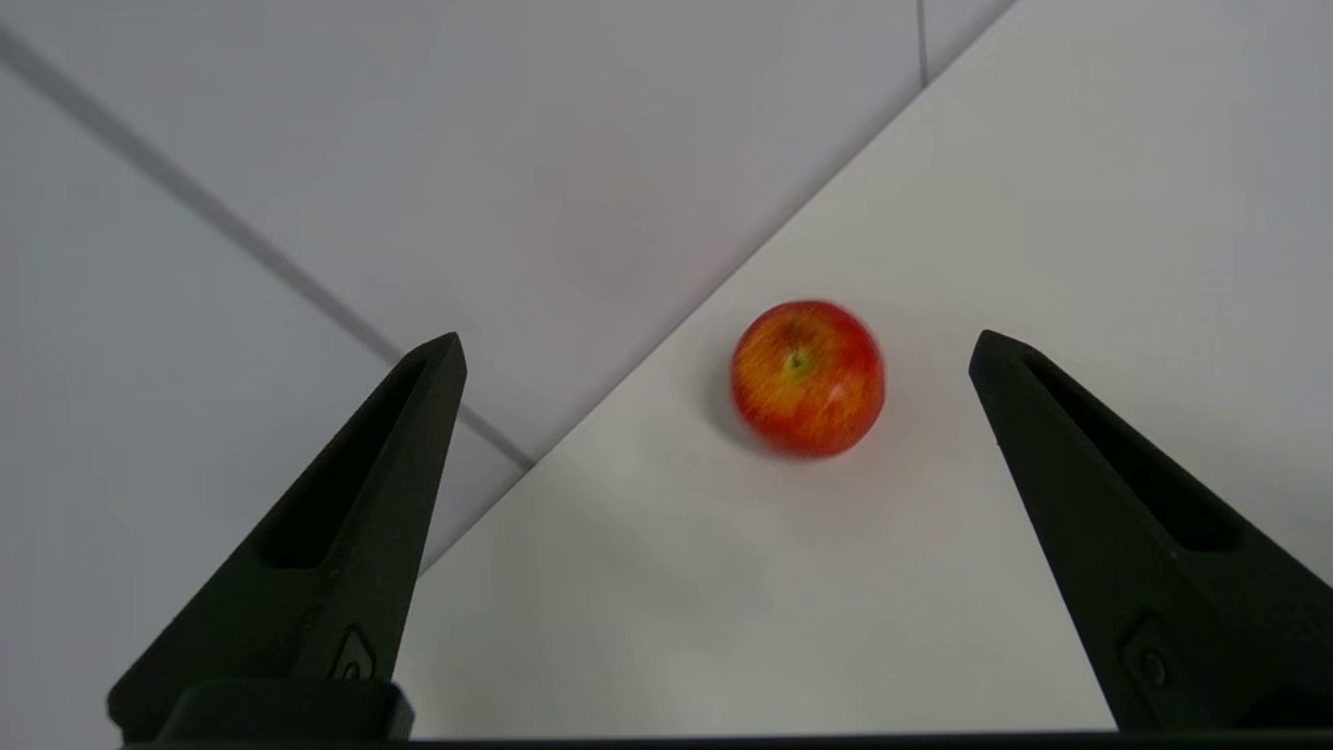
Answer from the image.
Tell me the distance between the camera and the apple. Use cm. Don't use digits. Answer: thirty-three centimetres
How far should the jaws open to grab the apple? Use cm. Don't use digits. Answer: eight centimetres
